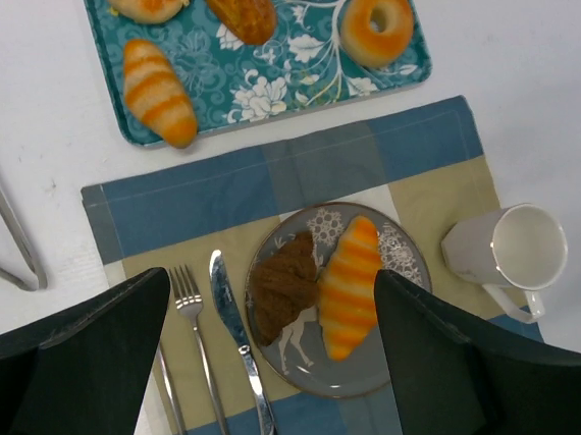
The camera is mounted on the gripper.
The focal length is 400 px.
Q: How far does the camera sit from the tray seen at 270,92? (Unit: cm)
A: around 46.9 centimeters
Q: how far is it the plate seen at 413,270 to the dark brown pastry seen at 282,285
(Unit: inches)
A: around 6.6 inches
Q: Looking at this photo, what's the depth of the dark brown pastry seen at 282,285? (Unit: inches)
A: around 15.1 inches
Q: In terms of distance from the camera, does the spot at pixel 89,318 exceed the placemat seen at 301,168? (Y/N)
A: N
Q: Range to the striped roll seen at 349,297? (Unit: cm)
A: around 40.3 centimeters
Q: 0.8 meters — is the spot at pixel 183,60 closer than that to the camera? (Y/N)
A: Y
